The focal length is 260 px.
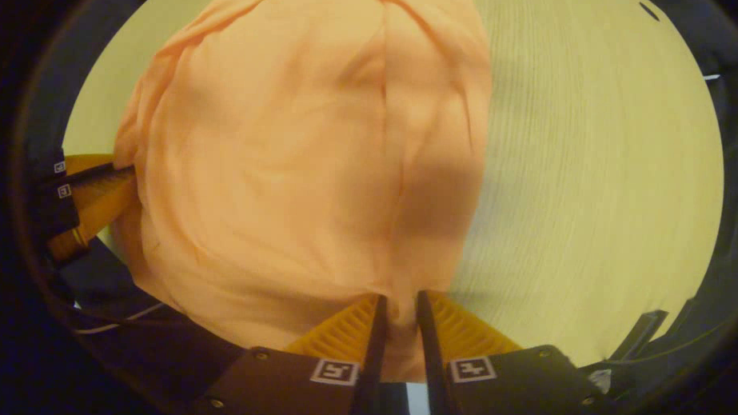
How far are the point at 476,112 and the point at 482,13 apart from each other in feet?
0.332

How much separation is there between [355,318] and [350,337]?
0.60 inches

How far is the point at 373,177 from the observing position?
0.123 metres

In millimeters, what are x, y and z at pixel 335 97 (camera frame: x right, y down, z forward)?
(-19, -64, 122)

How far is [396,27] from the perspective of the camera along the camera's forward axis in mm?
114

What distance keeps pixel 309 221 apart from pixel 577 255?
0.521 ft

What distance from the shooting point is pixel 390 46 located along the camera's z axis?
0.379 feet

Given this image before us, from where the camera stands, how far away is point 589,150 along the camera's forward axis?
0.369 feet

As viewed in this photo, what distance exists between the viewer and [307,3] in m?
0.120

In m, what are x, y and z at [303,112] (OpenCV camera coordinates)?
(-0.036, -0.056, 0.124)

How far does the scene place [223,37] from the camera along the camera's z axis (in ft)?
0.406

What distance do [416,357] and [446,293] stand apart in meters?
0.054

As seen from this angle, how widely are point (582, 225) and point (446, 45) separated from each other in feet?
0.477

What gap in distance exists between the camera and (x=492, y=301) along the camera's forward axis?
0.410 feet

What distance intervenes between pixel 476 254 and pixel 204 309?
18.9 centimetres

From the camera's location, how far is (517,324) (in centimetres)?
12.3

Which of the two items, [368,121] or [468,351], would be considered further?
[368,121]

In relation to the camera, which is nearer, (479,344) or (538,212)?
(479,344)

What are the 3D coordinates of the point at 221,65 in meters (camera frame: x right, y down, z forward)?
(-0.102, -0.100, 0.124)

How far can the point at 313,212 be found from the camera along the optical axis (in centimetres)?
12.9

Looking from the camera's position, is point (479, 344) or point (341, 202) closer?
point (479, 344)
